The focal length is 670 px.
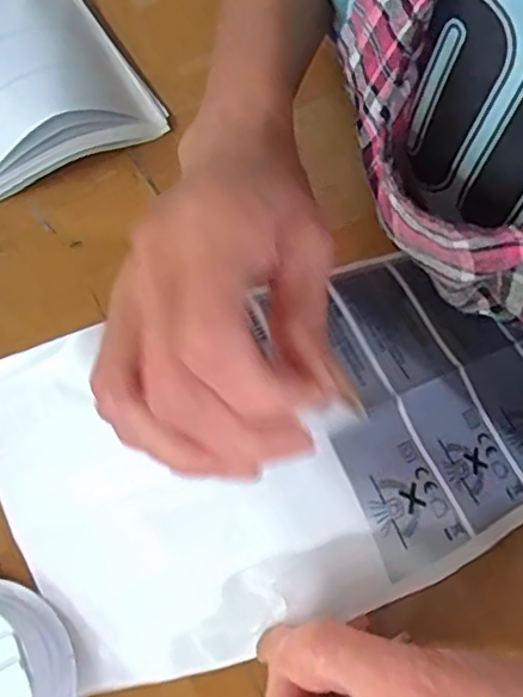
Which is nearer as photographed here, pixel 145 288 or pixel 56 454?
pixel 145 288

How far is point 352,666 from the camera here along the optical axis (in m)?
0.216

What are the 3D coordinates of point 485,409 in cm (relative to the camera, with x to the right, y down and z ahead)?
(9.6, 2.5, 30.9)

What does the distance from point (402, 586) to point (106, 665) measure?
112 mm

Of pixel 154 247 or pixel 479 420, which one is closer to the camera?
pixel 154 247

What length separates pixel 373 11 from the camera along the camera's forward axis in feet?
0.766

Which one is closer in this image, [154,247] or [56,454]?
[154,247]

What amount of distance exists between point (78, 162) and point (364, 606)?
261mm

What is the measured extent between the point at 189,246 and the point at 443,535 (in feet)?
0.521

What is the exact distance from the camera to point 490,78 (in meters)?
0.214

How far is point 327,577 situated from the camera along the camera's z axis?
25.3 cm

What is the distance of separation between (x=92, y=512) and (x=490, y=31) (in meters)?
0.209

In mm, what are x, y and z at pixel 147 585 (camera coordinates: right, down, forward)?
(-42, 84, 249)

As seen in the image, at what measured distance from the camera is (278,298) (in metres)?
0.203

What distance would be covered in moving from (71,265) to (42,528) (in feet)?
0.470

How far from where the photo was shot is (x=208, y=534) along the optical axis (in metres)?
0.247

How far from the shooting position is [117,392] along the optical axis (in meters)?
0.193

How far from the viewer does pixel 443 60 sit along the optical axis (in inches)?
8.77

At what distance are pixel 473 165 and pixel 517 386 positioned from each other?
0.127m

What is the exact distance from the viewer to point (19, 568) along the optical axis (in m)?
0.279

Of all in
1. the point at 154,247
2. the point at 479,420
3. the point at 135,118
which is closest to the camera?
the point at 154,247

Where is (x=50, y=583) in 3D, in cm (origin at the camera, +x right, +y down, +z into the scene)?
(-7.9, 8.6, 25.4)

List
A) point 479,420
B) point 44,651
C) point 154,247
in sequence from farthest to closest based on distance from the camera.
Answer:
1. point 479,420
2. point 44,651
3. point 154,247
